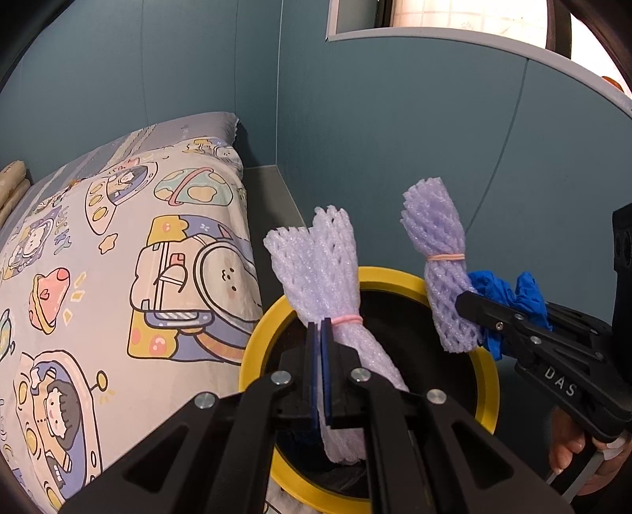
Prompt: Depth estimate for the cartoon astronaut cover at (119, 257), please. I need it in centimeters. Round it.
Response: 29 centimeters.

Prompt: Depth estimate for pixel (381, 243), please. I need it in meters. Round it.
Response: 0.57 meters.

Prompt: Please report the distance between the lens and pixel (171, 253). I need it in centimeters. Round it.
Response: 30 centimeters.

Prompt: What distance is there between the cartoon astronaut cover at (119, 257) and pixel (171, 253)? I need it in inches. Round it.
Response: 4 inches.

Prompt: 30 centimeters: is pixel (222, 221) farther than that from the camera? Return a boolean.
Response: True

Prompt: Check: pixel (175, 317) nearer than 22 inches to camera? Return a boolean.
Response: True

